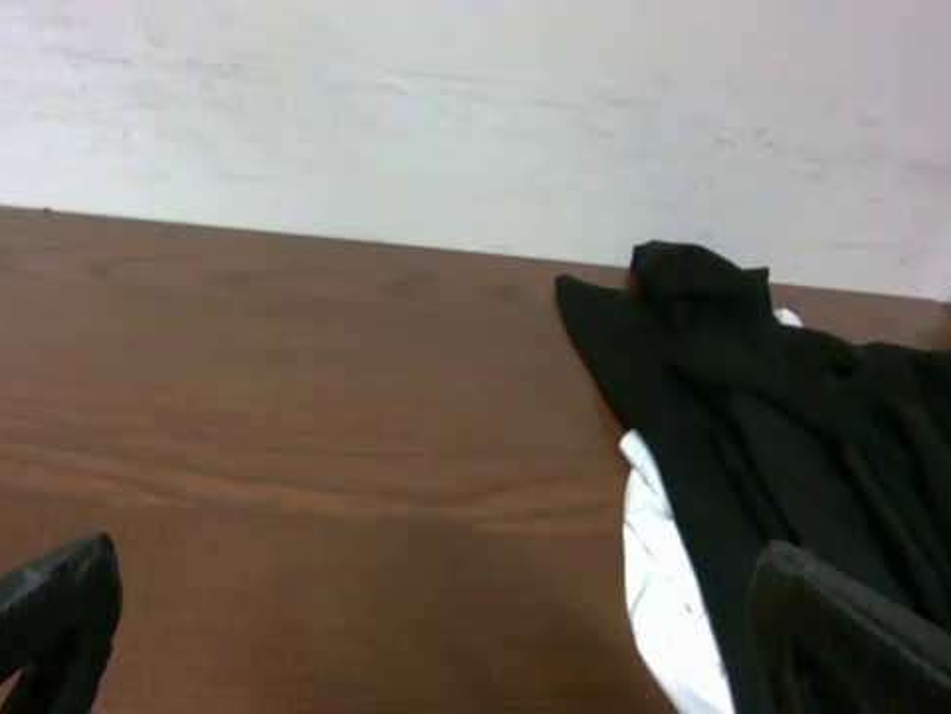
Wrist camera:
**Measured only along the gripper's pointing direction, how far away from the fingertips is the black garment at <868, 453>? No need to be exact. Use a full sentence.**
Depth-wise, along the approach, the black garment at <868, 453> lies in front of the fingers by 22 cm.

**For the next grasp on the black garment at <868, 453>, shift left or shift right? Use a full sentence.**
For alignment with the black garment at <868, 453>, the direction of travel is right.

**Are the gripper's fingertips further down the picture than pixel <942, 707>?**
No.

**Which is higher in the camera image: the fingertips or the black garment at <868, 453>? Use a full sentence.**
In the camera image, the black garment at <868, 453> appears higher than the fingertips.

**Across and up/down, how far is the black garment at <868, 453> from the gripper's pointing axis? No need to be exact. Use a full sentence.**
The alignment correction needed for the black garment at <868, 453> in the gripper's frame is 23 cm right and 12 cm down.

